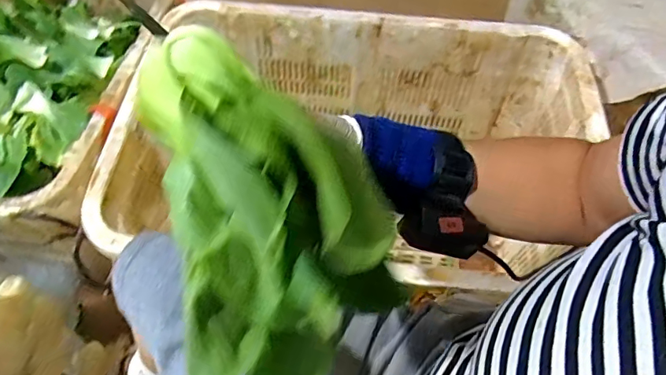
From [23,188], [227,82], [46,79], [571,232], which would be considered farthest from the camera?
[46,79]

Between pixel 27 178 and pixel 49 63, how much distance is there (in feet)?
0.746

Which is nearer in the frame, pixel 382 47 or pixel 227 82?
pixel 227 82

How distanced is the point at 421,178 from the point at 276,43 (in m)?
0.563

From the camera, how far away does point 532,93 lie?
891 mm

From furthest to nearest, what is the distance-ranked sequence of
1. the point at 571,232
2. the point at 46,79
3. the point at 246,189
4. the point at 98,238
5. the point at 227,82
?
the point at 46,79, the point at 98,238, the point at 571,232, the point at 227,82, the point at 246,189

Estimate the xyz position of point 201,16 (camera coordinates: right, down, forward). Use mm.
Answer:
(-213, -277, 816)

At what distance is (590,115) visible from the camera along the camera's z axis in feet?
2.401

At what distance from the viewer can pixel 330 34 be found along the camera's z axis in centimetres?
83.9

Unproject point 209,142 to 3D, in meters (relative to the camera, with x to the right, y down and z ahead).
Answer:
(-0.063, -0.023, 0.253)

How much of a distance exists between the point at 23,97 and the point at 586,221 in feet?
2.850

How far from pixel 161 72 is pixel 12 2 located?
907 mm

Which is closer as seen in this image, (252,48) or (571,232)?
(571,232)

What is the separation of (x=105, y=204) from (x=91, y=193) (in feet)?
0.079

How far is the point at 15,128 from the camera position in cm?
81.4

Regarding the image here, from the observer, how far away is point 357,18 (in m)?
0.823

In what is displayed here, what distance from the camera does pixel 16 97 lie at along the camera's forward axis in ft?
2.756

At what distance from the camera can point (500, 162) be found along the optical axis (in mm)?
415

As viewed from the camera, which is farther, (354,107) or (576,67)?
(354,107)

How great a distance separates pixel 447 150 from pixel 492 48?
1.695 feet

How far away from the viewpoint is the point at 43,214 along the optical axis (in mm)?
617

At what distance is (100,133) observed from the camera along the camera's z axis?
662 millimetres

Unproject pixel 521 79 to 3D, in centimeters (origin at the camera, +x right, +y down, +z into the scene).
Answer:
(33.3, -19.0, 88.3)
